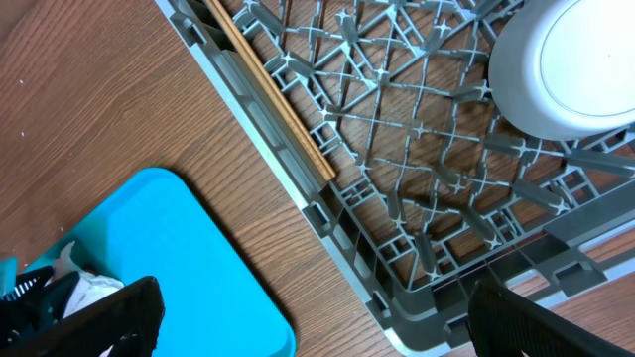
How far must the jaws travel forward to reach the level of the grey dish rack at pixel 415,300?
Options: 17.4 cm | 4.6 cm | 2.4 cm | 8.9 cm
17.4 cm
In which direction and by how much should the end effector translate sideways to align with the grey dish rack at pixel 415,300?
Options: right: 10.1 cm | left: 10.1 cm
right: 10.1 cm
